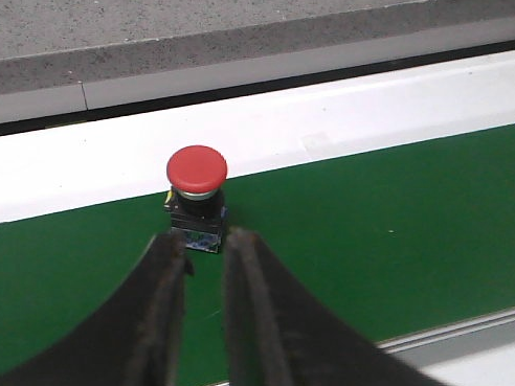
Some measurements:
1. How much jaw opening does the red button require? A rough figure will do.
4 cm.
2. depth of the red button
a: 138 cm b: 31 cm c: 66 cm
b
